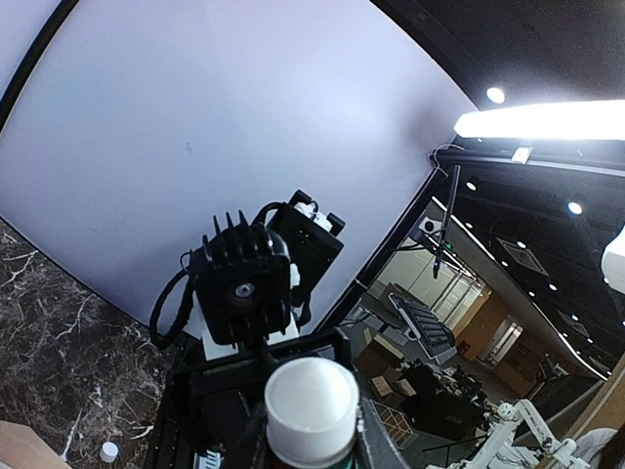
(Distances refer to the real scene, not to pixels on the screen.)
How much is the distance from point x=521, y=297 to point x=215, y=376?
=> Approximately 677 cm
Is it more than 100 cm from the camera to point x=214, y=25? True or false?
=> False
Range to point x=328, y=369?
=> Approximately 7 cm
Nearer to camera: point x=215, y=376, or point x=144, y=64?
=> Point x=215, y=376
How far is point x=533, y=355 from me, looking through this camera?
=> Approximately 491 cm
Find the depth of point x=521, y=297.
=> Approximately 537 cm
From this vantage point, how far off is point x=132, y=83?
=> Approximately 64 cm
